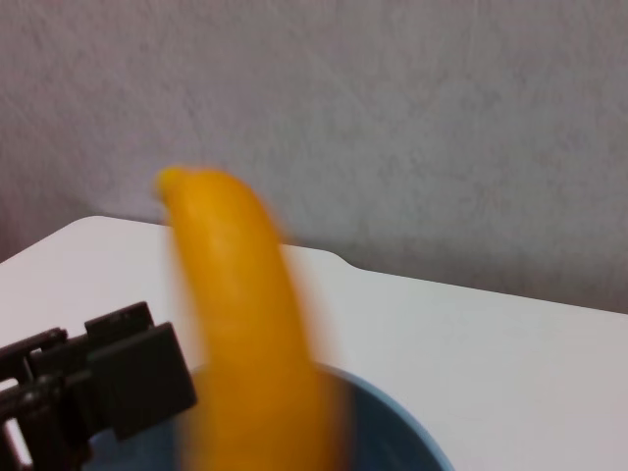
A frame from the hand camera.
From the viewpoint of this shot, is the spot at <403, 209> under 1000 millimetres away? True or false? true
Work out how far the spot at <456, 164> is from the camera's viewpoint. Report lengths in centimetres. The depth is 53 centimetres.
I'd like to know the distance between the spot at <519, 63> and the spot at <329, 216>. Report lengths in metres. I get 0.25 metres.
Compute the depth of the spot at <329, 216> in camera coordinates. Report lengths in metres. Roughly 0.63 metres.
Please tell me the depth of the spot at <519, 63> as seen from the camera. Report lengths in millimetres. About 455 millimetres.
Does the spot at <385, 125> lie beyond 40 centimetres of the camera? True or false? true
